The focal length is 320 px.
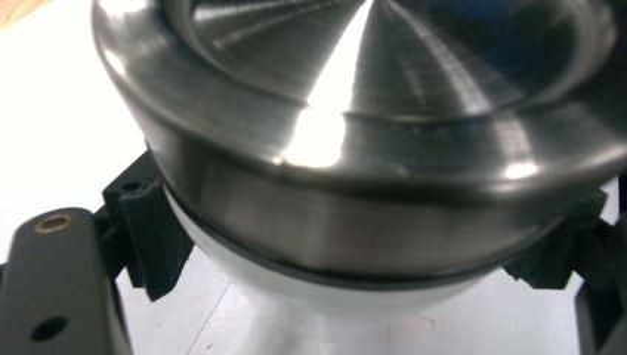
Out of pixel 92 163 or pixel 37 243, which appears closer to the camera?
pixel 37 243

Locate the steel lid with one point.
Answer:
[355, 148]

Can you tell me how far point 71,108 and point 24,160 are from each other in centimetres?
5.0

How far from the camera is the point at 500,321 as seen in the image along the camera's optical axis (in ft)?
0.565

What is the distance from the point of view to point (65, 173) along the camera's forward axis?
21.5 cm

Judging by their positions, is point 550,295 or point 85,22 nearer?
point 550,295

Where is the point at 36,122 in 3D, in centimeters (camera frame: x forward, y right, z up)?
(23.7, -20.7, 4.2)

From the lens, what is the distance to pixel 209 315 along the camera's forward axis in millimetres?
171

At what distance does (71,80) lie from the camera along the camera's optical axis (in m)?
0.259

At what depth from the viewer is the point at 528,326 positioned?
17.2cm

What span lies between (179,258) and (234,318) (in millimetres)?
101

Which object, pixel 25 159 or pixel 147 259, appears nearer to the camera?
pixel 147 259

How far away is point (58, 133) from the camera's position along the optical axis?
23.2 centimetres

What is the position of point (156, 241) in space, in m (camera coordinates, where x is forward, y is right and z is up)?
(0.077, -0.038, -0.016)

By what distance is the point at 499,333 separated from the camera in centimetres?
16.9

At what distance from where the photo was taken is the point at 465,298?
0.585 ft

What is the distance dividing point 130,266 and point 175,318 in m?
0.109

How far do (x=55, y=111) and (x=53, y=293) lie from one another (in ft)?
0.833
